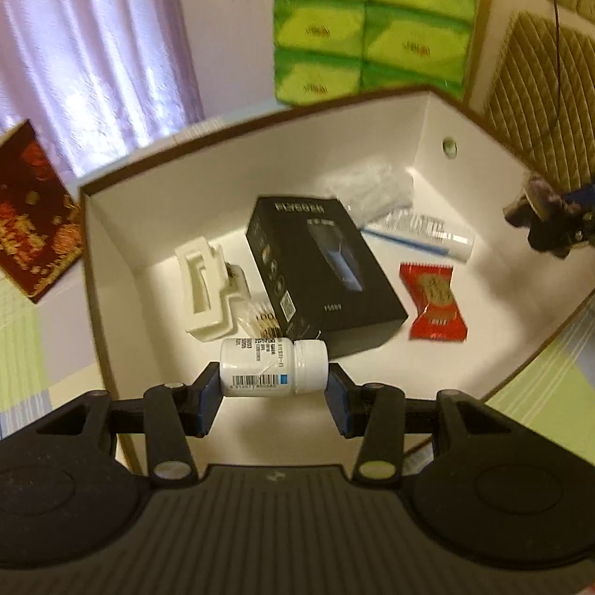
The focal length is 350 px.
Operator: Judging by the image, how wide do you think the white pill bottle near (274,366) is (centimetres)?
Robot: 2.5 cm
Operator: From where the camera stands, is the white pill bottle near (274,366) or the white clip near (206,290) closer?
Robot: the white pill bottle
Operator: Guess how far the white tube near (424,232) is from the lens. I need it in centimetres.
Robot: 30.5 cm
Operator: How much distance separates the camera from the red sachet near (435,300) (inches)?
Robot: 10.2 in
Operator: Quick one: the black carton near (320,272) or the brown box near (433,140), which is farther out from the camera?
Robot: the brown box
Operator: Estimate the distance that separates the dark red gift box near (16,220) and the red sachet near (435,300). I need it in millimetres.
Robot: 364 mm
